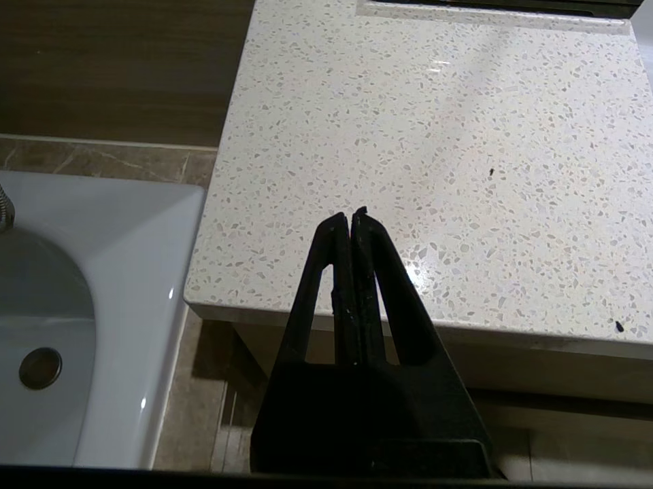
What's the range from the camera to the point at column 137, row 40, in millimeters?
The point at column 137, row 40 sits about 461 mm away.
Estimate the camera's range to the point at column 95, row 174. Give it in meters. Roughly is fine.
Its depth is about 0.60 m.
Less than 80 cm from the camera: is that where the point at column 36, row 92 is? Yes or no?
yes
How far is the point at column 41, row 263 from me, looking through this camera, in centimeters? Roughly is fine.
About 57 cm.
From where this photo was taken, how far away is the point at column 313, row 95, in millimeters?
It's 336 mm away.
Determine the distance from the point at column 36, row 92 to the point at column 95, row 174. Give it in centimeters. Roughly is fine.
About 12 cm apart.
